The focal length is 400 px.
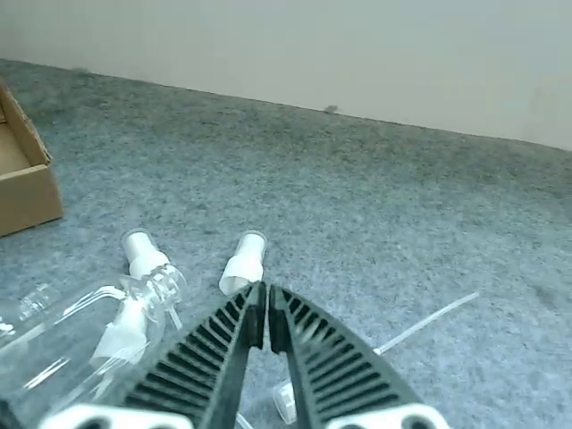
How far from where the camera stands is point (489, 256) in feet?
0.953

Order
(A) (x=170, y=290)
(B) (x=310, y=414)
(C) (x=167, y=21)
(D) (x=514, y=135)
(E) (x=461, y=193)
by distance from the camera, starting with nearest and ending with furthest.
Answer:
(B) (x=310, y=414)
(A) (x=170, y=290)
(E) (x=461, y=193)
(C) (x=167, y=21)
(D) (x=514, y=135)

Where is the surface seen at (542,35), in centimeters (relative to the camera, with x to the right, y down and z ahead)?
(22.3, -16.4, 36.5)

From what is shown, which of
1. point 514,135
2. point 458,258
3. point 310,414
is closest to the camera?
point 310,414

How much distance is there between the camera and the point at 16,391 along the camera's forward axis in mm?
183

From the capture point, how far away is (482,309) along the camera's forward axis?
252 mm

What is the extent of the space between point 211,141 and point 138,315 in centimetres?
19.6

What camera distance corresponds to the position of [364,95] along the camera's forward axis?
0.418m

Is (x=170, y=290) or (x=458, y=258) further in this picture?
(x=458, y=258)

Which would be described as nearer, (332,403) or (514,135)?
(332,403)

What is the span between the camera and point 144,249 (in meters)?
0.233

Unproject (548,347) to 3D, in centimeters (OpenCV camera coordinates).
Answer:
(14.7, 7.7, 23.6)

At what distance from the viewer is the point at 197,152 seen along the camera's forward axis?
13.59 inches

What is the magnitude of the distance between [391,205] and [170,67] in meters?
0.271

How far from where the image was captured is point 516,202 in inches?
13.63

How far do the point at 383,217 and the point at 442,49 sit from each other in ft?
0.616

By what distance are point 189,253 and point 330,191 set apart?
125 millimetres

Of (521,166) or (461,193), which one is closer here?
(461,193)

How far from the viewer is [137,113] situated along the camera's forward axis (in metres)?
0.381

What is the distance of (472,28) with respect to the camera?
36.7cm

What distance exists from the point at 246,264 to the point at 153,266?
51mm

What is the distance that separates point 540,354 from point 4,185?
0.322m

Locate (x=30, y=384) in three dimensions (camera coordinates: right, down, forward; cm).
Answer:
(-12.3, 7.8, 18.6)
